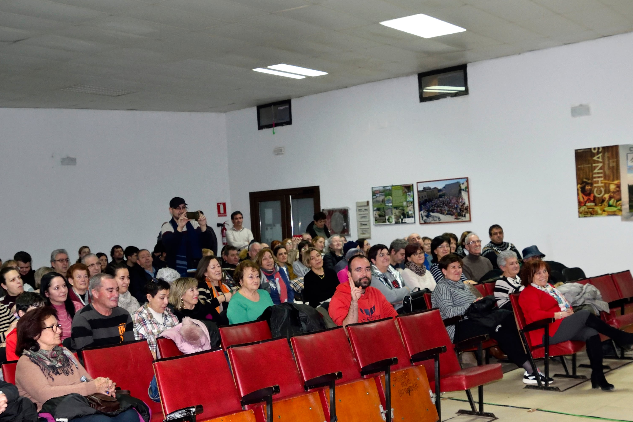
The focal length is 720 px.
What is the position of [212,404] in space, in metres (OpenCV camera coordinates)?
(-0.54, 1.02, 3.77)

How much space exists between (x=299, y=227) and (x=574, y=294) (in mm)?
7601

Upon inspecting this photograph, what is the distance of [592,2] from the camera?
797 centimetres

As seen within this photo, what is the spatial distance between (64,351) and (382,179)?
8.46m

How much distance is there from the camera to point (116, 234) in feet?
42.8

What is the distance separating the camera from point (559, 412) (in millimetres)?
5054

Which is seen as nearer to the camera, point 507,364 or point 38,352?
point 38,352

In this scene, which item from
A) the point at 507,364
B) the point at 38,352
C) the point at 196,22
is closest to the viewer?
the point at 38,352

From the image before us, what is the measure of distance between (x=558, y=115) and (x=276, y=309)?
6.39m

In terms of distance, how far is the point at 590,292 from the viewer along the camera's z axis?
636cm

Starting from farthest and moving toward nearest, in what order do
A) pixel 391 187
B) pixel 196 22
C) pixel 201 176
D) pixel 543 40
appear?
pixel 201 176
pixel 391 187
pixel 543 40
pixel 196 22

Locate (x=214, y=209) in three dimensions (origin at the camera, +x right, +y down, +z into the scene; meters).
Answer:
(-1.97, -0.01, 14.26)

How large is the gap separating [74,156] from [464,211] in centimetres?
667

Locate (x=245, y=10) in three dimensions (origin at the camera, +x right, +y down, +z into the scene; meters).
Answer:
(-0.73, -2.10, 7.82)

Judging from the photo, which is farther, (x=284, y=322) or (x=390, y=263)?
(x=390, y=263)

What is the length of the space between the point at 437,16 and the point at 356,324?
4.98 meters

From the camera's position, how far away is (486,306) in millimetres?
5931

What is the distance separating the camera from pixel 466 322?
19.2 ft

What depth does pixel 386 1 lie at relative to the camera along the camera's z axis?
7715 millimetres

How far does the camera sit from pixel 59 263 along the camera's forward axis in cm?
896

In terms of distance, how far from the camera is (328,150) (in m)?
12.8

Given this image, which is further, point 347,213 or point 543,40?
point 347,213

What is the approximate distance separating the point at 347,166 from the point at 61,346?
881 cm
